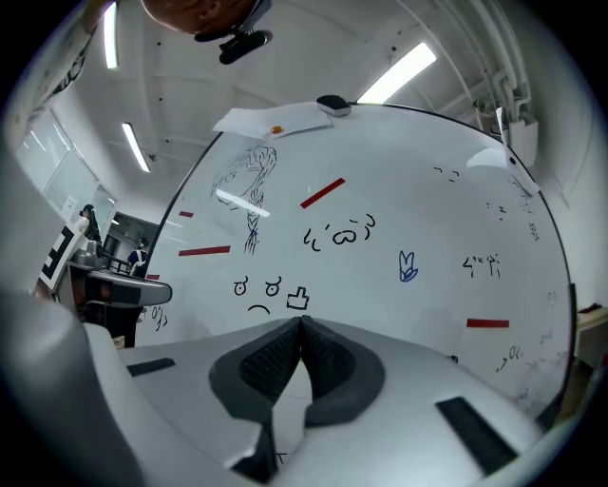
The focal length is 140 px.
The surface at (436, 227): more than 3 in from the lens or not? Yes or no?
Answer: Yes.
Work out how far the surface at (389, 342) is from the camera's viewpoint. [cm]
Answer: 12.7 cm.
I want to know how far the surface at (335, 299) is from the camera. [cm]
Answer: 14.9 cm.
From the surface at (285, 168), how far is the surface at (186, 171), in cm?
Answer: 451.1 cm.
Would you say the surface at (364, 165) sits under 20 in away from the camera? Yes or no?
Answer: Yes.
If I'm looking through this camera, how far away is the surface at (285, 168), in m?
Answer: 0.246 m.
